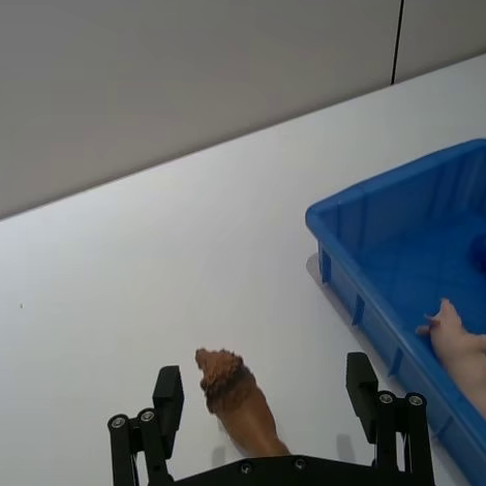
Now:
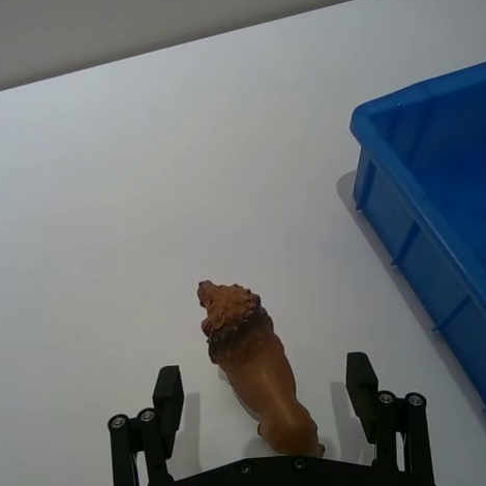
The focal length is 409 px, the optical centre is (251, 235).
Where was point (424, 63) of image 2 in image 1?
[370, 159]
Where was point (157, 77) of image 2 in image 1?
[157, 188]
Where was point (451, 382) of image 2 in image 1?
hidden
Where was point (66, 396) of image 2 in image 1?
[95, 456]
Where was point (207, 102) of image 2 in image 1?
[198, 206]
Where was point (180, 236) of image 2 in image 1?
[182, 316]
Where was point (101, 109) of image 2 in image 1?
[114, 217]
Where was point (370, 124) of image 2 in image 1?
[320, 220]
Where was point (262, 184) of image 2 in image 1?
[245, 269]
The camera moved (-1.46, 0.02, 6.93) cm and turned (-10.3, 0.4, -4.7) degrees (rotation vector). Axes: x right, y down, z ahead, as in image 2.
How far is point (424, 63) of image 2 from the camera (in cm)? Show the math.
Same point in image 1: (370, 159)
Lens distortion: small
Without the rotation = (370, 159) rotated by (10.3, -0.4, 4.7) degrees = (382, 90)
Disparity in x = 382 - 424 = -42 px
Pixels from centre = 382 - 251 = 131 px
Depth = (focal length × move right - pixels from centre × move ahead) / disparity = (409 × (-1.46) - 131 × 6.93) / (-42) = (-597.14 - 907.83) / (-42) = -1504.97 / (-42) = 35.8 cm
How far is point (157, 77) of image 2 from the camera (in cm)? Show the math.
Same point in image 1: (157, 188)
Lens distortion: small
Without the rotation = (157, 188) rotated by (10.3, -0.4, 4.7) degrees = (158, 103)
Disparity in y = 103 - 77 = 26 px
Pixels from centre = 103 - 235 = -132 px
Depth = (focal length × move down - pixels from centre × move ahead) / disparity = (409 × 0.02 - (-132) × 6.93) / 26 = (8.18 - (-914.76)) / 26 = 922.94 / 26 = 35.5 cm
